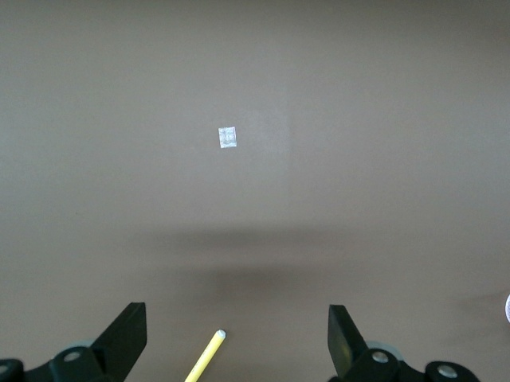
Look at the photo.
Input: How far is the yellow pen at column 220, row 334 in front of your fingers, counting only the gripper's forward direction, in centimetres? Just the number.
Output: 28.8
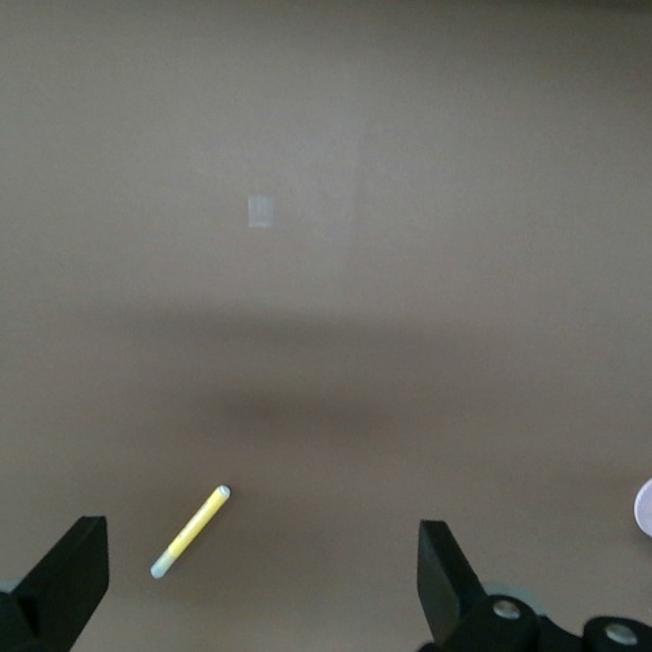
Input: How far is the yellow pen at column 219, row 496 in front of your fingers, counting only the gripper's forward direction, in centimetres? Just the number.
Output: 39.0
